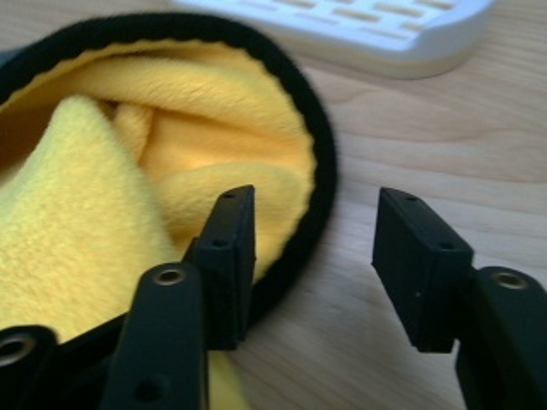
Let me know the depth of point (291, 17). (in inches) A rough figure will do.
6 inches
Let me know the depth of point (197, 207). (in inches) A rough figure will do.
5 inches
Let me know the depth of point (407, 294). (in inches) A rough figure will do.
3 inches
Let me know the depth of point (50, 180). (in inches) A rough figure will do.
5 inches
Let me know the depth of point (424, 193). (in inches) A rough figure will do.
5 inches
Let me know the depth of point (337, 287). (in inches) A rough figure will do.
5 inches
